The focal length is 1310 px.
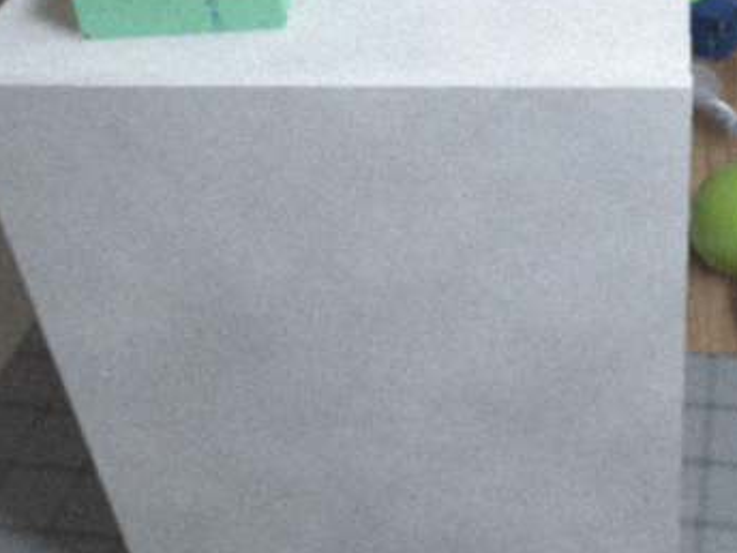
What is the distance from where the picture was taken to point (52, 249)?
50.7 cm

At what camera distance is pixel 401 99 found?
435mm

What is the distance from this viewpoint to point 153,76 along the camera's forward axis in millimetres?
454

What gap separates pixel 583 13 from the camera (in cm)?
45.5

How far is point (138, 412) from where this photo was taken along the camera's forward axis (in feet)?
1.834

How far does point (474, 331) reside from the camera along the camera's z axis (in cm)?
49.7

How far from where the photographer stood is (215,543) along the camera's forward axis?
1.999 feet
